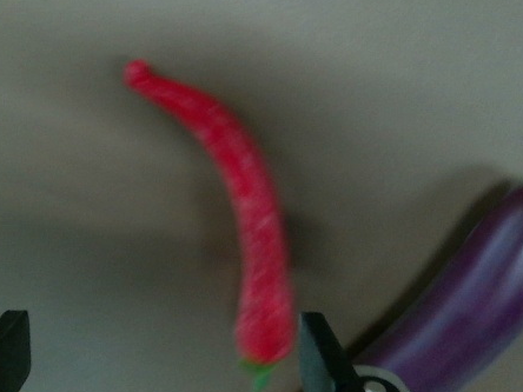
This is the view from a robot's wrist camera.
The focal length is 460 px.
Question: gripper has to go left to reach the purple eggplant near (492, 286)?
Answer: no

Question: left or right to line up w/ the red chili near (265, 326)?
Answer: right

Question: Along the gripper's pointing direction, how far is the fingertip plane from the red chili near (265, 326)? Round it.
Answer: 5 centimetres

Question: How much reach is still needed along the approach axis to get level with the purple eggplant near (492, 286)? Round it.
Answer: 3 centimetres

